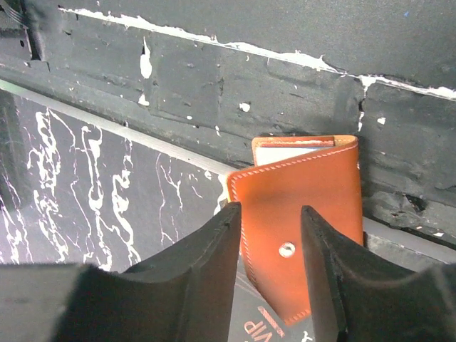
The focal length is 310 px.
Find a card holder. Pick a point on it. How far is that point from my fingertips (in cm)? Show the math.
Where the fingertips would meet: pixel (268, 210), depth ≈ 14.9 cm
Card holder: pixel (303, 174), depth ≈ 16.6 cm
Forward = object depth - fingertip depth = 16.6 - 14.9 = 1.7 cm
Right of the fingertips ≈ 1.8 cm
Down from the fingertips ≈ -1.8 cm
Straight-line distance = sqrt(forward^2 + right^2 + down^2) = sqrt(1.7^2 + 1.8^2 + (-1.8)^2) = 3.1 cm
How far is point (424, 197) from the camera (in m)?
0.186
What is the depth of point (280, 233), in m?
0.170
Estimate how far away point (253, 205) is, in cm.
16.0
